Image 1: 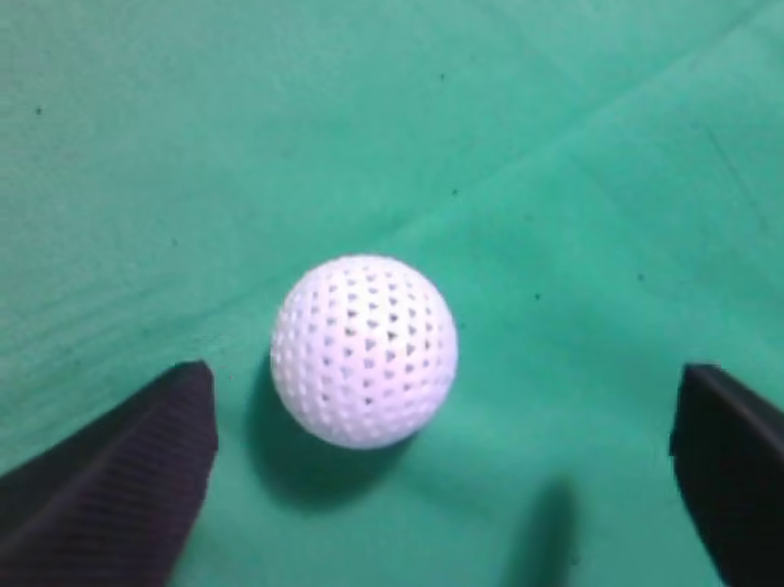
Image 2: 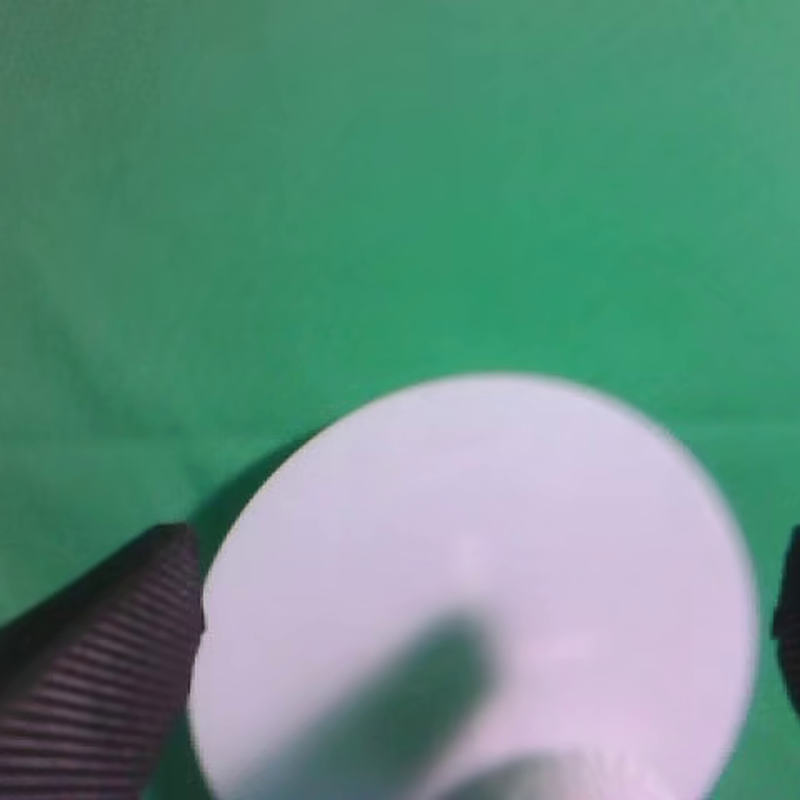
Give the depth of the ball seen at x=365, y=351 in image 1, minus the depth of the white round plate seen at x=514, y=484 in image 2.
-57mm
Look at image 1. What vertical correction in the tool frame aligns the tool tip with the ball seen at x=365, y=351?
6mm up
